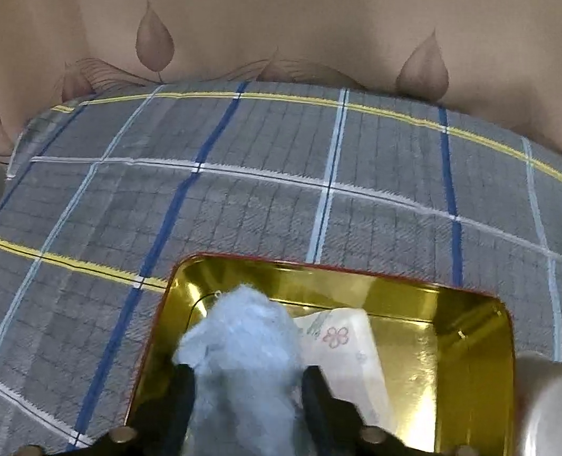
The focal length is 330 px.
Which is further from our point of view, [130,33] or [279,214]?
[130,33]

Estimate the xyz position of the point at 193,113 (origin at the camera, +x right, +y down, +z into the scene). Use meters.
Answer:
(-0.083, -0.118, 0.303)

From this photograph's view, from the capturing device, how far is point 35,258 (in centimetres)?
20.6

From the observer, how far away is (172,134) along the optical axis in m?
0.285

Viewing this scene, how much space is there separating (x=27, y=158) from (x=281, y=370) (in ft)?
1.226

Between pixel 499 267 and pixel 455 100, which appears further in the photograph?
pixel 455 100

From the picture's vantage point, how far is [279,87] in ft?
1.053

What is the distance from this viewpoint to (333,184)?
0.243m

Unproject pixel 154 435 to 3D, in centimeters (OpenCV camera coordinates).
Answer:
(-3.3, 5.4, 6.8)

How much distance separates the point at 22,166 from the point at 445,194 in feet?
1.412

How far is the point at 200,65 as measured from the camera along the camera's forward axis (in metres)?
0.329

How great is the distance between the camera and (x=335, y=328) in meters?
0.166

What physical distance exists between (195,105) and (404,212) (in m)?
0.226

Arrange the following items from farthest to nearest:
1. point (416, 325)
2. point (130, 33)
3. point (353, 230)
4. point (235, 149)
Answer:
point (130, 33) > point (235, 149) > point (353, 230) > point (416, 325)

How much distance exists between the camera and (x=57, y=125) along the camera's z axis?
0.325 meters

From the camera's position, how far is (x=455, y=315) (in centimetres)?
16.1

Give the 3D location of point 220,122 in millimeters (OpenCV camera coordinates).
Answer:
(-55, -101, 291)

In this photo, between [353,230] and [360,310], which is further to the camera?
[353,230]

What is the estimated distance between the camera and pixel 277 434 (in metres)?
0.092

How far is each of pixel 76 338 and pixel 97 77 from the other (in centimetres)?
35.4

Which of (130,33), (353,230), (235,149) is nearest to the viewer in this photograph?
(353,230)

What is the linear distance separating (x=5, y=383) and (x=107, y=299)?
104 millimetres

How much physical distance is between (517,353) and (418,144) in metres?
0.193
